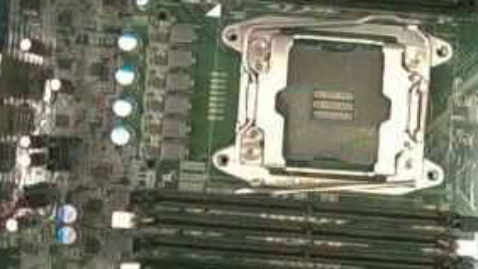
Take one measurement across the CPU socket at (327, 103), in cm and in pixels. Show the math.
Real size ≈ 8.3 cm
Edges: (239, 101), (426, 106)
Size in the image = √((426 - 239)² + (106 - 101)²) = 187 px
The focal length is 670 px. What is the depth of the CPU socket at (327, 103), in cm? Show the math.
Distance from the camera = focal length × real size / size in the image = 670 × 8.3 / 187 = 29.7 cm
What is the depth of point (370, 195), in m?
0.300
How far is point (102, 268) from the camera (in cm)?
30.0
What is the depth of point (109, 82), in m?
0.299
